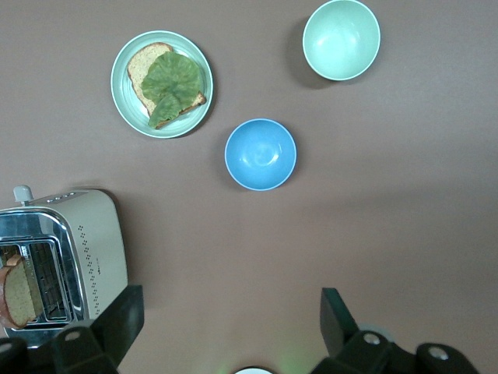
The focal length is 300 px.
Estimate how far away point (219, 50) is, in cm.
58.6
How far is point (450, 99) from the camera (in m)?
0.59
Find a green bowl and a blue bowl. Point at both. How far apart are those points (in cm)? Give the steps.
Green bowl: at (341, 35), depth ≈ 56.1 cm
Blue bowl: at (260, 149), depth ≈ 61.0 cm
Gap in the image plane ≈ 25.7 cm
Depth gap = 61.0 - 56.1 = 4.9 cm
Total distance = sqrt(gap in the image plane^2 + depth gap^2) = sqrt(25.7^2 + 4.9^2) = 26.2 cm
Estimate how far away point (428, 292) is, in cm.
66.3
